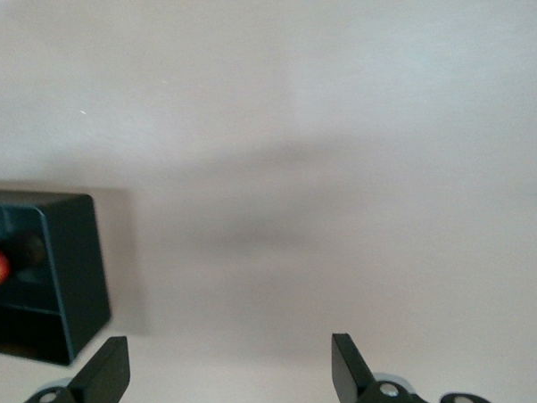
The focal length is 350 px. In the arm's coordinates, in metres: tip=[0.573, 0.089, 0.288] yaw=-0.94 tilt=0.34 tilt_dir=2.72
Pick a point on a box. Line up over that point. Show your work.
Box: at (56, 268)
Spot straight below the gripper: (310, 200)
Error right in the picture ≈ -0.313 m
Error up in the picture ≈ -0.085 m
Picture right, in the arm's axes = (cos(yaw), sin(yaw)) = (cos(-0.94), sin(-0.94)) = (0.590, -0.808)
Picture up, in the arm's axes = (-sin(yaw), cos(yaw)) = (0.808, 0.590)
Move = error right · picture right + error up · picture up = -0.313 · (0.590, -0.808) + (-0.085) · (0.808, 0.590) = (-0.253, 0.203) m
Target = tip + move = (0.573, 0.089) + (-0.253, 0.203) = (0.320, 0.292) m
Distance to move = √((-0.253)² + 0.203²) = 0.324 m
Already lined up (within 0.02 m)? 0.324 ≥ 0.02, so no
